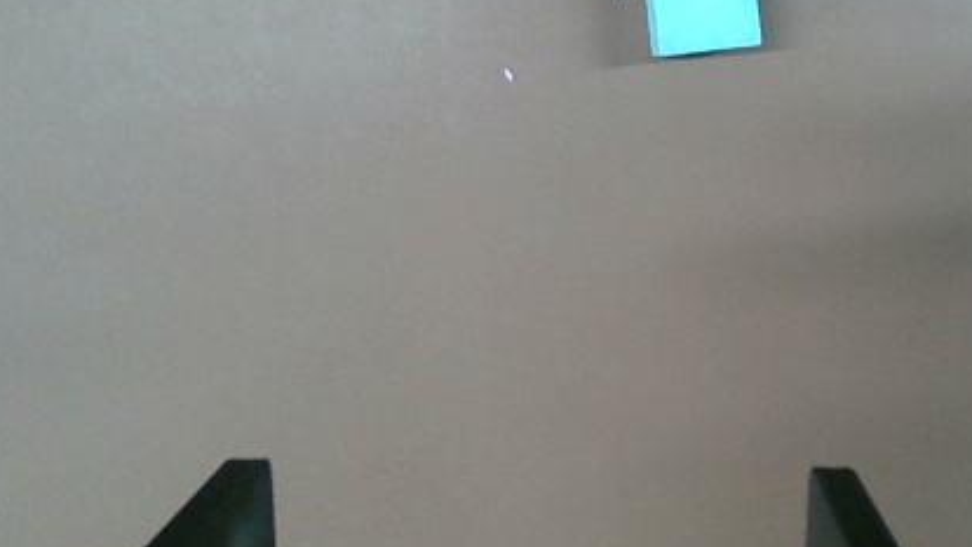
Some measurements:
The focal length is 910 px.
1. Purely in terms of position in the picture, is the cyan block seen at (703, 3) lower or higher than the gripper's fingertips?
higher
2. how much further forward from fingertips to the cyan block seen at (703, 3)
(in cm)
approx. 38.6 centimetres
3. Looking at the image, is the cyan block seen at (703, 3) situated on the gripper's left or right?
right
